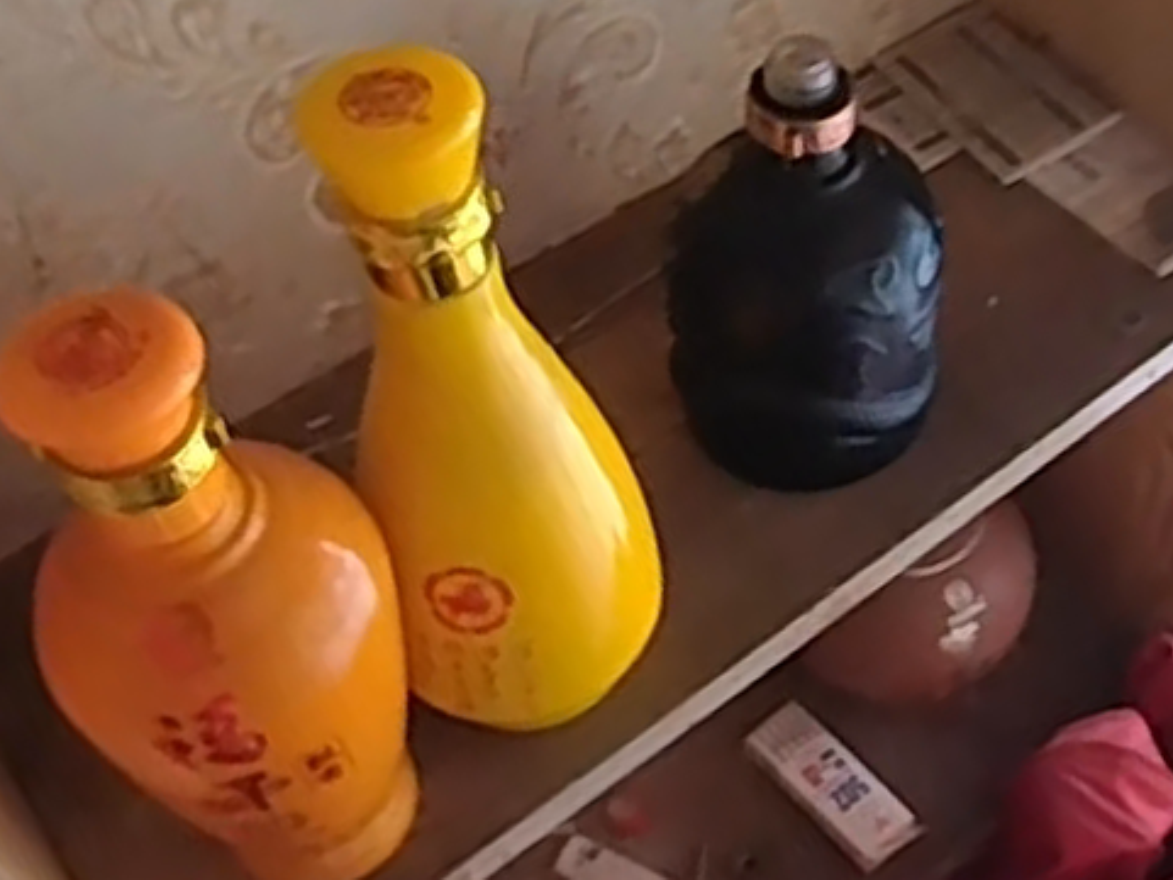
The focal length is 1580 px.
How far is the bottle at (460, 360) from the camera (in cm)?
44.9
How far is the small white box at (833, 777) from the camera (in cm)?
90.0
